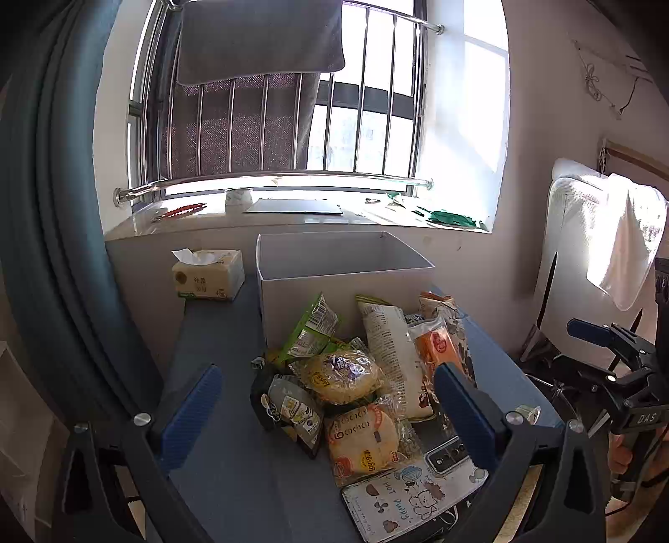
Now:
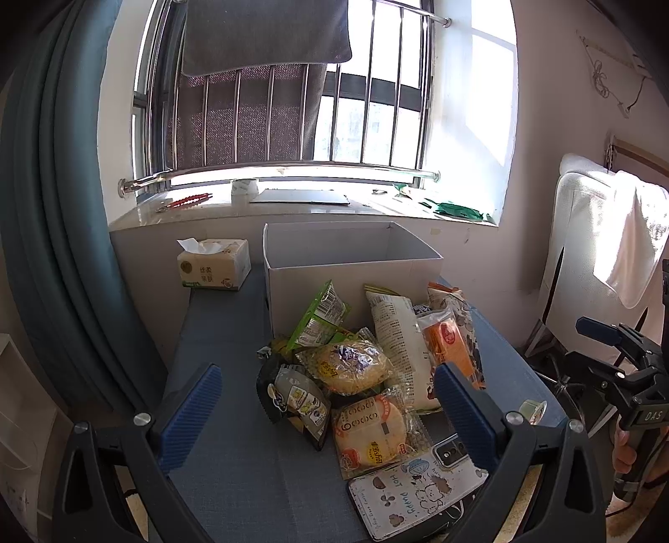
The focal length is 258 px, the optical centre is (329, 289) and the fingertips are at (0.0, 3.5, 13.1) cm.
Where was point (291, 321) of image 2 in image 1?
[284, 332]
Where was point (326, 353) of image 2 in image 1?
[319, 363]
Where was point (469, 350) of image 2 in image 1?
[461, 358]
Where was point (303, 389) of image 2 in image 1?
[296, 399]
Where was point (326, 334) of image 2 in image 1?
[318, 345]
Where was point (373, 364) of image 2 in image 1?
[365, 374]
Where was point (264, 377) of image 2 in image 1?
[258, 387]
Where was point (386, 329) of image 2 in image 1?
[378, 339]
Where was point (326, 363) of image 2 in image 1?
[319, 373]
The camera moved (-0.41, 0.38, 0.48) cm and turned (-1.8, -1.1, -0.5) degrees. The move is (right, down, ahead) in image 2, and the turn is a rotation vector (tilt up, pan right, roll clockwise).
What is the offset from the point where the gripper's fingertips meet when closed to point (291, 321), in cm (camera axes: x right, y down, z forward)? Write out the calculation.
Same point in image 1: (284, 332)
Lens distortion: small
Corrected for the turn = (284, 332) rotated by (1.8, 1.1, 0.5) degrees = (289, 323)
Disparity in x = 289 − 291 = -2 px, too small to triangulate
Depth ≈ 37.6 cm
Right of the camera ≈ -5.7 cm
Down from the camera ≈ 4.7 cm
Offset = (right, down, depth) − fingertips = (-5.7, 4.7, 37.6) − (0.0, 3.5, 13.1) = (-5.7, 1.2, 24.5) cm
Between the fingers? no
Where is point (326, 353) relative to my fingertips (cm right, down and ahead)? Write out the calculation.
Same point in image 1: (319, 363)
Lens distortion: small
Corrected for the turn = (319, 363) rotated by (1.8, 1.1, 0.5) degrees = (323, 354)
Disparity in x = 323 − 326 = -3 px, too small to triangulate
Depth ≈ 29.0 cm
Right of the camera = (x − centre x) × depth ÷ focal length = (326 − 329) × 29.0 ÷ 258 = -0.3 cm
Down from the camera = (y − centre y) × depth ÷ focal length = (353 − 289) × 29.0 ÷ 258 = 7.2 cm
Offset = (right, down, depth) − fingertips = (-0.3, 7.2, 29.0) − (0.0, 3.5, 13.1) = (-0.3, 3.7, 15.9) cm
Between the fingers? no
